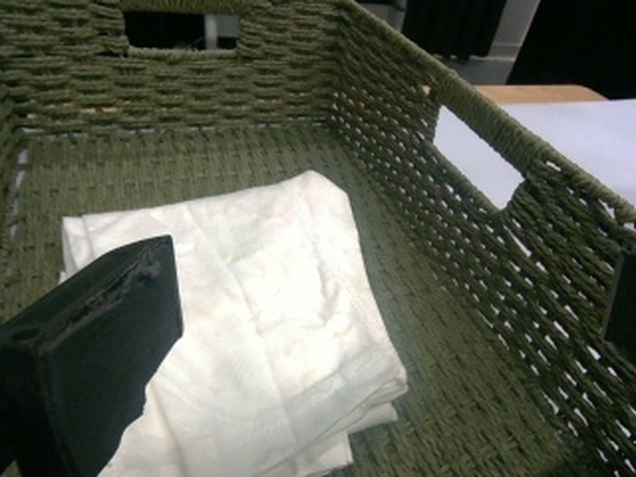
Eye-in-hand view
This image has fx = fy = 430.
How much greater is the camera distance to pixel [205, 136] than to pixel [269, 277]?
A: 15.4 cm
B: 7.3 cm
C: 32.2 cm
A
please estimate depth for the cloth seen at [269, 328]
A: 45.1 cm
B: 97.3 cm
C: 20.9 cm
D: 9.7 cm
C
From where this photo was taken, how far away is pixel [317, 148]?
A: 38.9 cm
B: 76.9 cm
A
How far does pixel [539, 30] lie from the point of view of this shot?
A: 142.8 cm
B: 234.1 cm
C: 87.2 cm
A
Which one is farther, camera-wise: pixel [360, 400] or the basket wall seen at [527, 229]?
A: the basket wall seen at [527, 229]
B: pixel [360, 400]
A
Camera-to-pixel [599, 78] range?
A: 667.3 cm
B: 125.8 cm
C: 219.4 cm
D: 382.6 cm
B
How far is pixel [106, 84] from where the picture was taken?
A: 64.1 cm
B: 33.2 cm
C: 123.9 cm
B
Kindly provide the distance between the basket wall seen at [527, 229] and the cloth seen at [269, 328].
A: 51.1 cm
B: 13.9 cm
C: 7.2 cm
D: 26.7 cm
B
